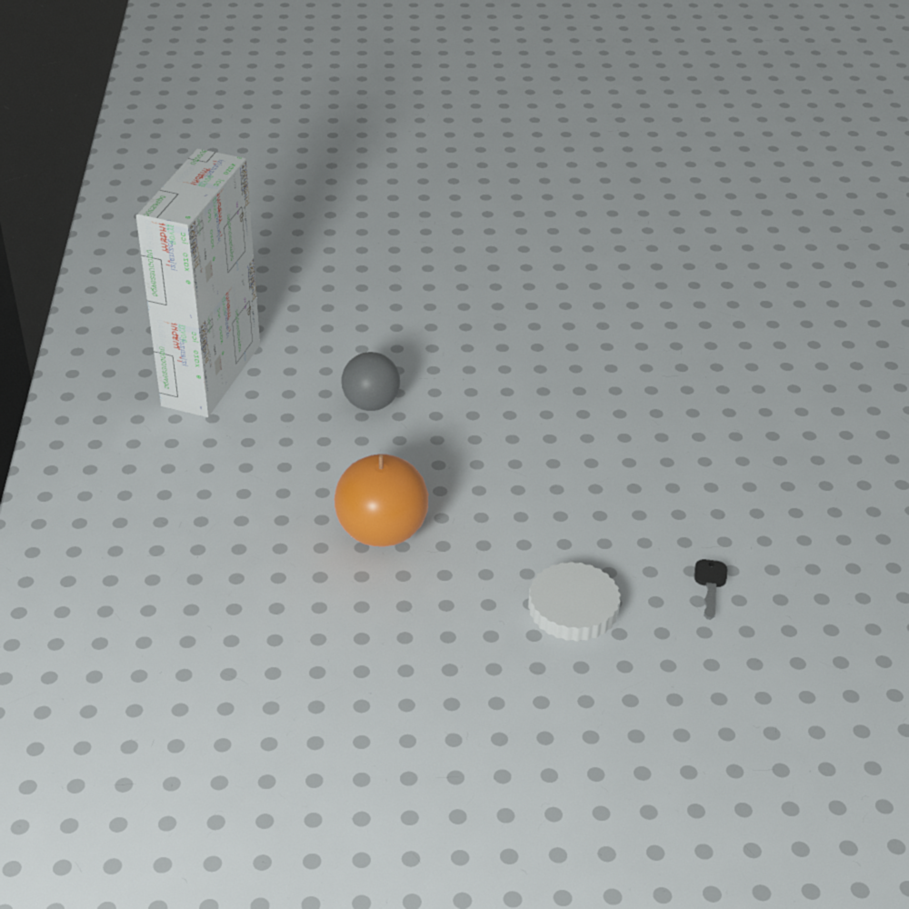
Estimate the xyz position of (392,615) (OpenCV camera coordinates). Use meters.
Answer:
(-0.039, 0.102, 0.994)

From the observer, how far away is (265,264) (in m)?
1.284

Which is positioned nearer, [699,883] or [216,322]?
[699,883]

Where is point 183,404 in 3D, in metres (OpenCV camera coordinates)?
(-0.196, -0.037, 1.135)

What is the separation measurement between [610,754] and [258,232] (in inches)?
23.62

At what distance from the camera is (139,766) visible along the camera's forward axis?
901mm

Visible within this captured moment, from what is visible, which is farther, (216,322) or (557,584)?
(216,322)

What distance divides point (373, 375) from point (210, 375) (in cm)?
11.7

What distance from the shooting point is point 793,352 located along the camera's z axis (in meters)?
1.210

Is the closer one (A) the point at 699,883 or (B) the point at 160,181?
(A) the point at 699,883

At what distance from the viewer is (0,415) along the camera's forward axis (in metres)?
1.914

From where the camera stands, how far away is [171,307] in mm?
1078

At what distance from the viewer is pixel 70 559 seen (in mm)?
1025

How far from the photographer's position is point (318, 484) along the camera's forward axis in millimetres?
1084

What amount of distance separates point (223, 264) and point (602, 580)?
13.65 inches

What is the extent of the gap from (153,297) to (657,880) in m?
0.517

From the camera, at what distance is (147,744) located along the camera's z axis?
0.913 m
